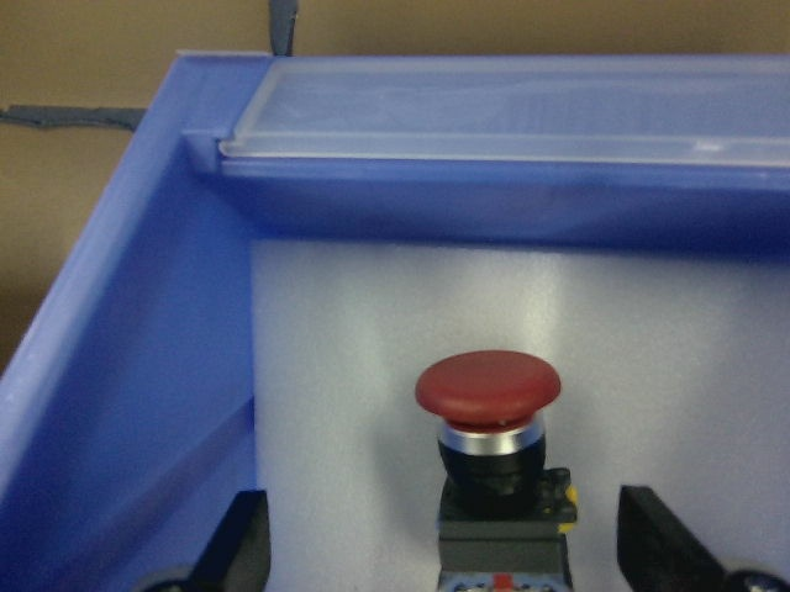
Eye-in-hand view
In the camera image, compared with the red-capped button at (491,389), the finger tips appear lower.
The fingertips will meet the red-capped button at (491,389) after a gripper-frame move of 16 millimeters to the right, 30 millimeters up and 10 millimeters forward.
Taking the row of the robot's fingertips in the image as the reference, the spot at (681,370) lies above it.
